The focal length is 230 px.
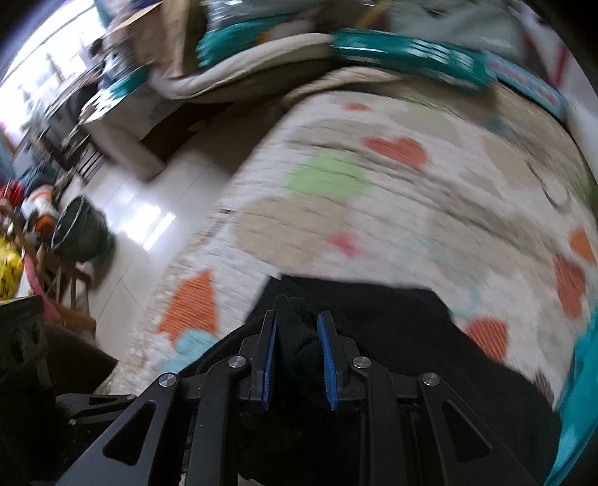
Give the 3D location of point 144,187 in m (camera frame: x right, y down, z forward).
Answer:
(-0.766, -0.356, 0.938)

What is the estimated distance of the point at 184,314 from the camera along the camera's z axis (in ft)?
0.749

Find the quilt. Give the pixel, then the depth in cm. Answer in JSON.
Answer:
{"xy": [373, 209], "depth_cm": 23.7}

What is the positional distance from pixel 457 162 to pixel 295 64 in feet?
1.231

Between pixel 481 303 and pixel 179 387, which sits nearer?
pixel 179 387

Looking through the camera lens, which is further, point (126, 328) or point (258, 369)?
point (126, 328)

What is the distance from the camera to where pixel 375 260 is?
0.706 ft

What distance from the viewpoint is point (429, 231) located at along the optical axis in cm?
21.7

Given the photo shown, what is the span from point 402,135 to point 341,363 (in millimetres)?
322

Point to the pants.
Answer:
(392, 322)

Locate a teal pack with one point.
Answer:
(411, 60)

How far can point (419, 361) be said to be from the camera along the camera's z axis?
0.153m

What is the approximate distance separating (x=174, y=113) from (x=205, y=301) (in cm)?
112.5

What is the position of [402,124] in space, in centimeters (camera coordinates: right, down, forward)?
(16.4, -20.5, 28.3)

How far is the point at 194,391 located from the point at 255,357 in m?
0.027

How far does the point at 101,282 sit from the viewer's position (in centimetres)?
72.3

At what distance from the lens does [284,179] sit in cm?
27.6

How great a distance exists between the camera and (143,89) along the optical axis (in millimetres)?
649

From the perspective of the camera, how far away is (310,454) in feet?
0.363

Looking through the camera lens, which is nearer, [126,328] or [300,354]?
[300,354]
